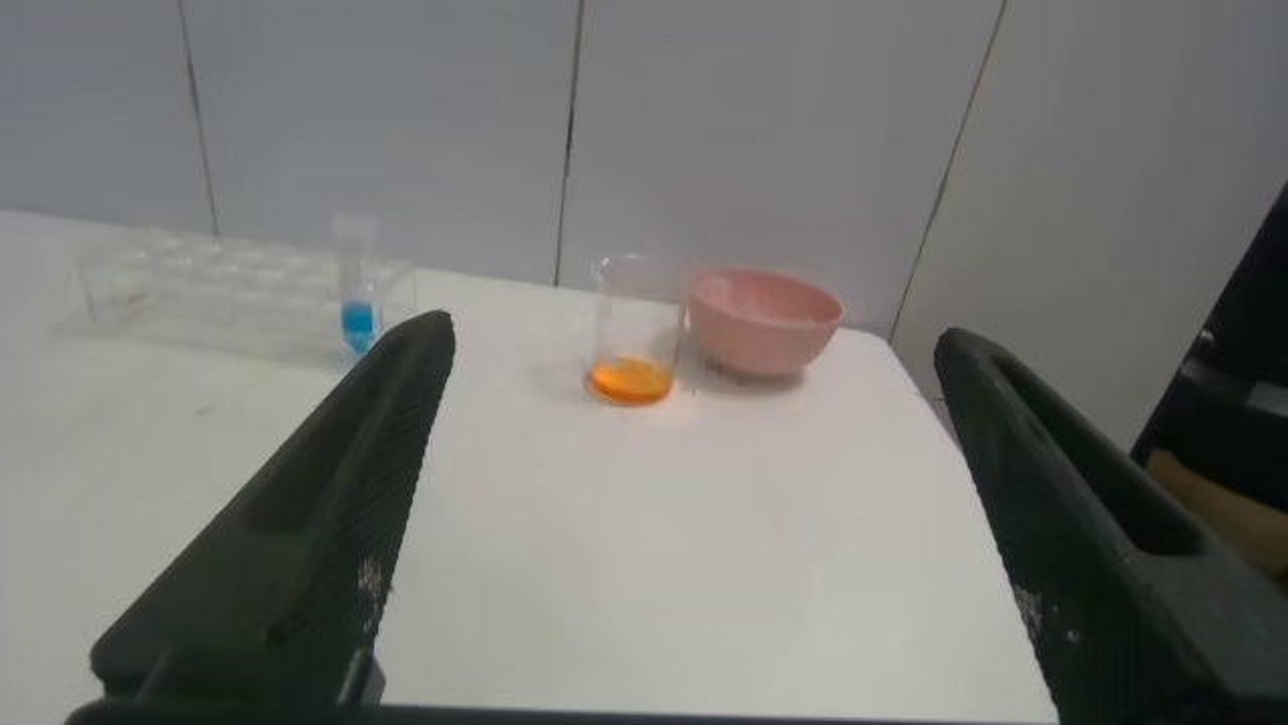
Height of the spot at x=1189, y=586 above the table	22.9 centimeters.
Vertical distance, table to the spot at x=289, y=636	21.7 centimeters.
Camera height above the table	27.5 centimeters.
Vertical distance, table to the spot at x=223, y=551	21.9 centimeters.
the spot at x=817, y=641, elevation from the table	0.0 centimeters.
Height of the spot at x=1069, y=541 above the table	22.5 centimeters.
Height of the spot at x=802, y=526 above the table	0.0 centimeters.
